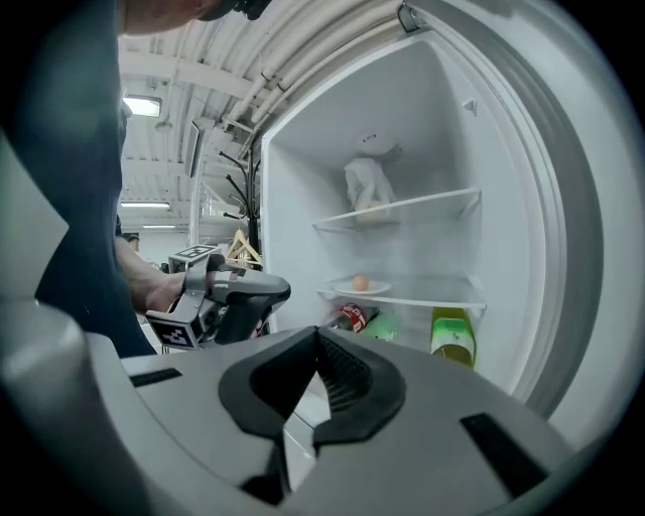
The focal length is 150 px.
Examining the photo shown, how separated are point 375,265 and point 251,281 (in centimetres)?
52.5

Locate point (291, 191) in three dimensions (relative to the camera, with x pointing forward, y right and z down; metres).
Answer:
(0.401, -0.086, -0.175)

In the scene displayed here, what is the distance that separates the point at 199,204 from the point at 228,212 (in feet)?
0.78

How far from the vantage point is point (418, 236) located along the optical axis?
49.6 centimetres

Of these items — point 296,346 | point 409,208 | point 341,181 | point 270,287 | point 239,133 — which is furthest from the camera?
point 239,133

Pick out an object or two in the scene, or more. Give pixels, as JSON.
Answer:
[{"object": "plate", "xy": [364, 290]}]

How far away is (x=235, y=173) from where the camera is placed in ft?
3.71

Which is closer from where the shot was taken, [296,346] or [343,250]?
[296,346]

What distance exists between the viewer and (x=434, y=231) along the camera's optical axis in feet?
1.50

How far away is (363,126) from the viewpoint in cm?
29.9

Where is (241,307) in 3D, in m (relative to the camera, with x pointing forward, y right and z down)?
(0.192, -0.113, 0.073)

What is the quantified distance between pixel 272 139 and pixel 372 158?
29.1 centimetres

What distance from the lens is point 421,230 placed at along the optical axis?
48.7cm

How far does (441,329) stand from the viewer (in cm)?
26.5

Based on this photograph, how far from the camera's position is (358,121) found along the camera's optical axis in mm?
285

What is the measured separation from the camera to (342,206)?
1.873 feet

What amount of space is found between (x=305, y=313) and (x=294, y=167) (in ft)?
1.41

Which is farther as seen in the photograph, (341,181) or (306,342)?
(341,181)
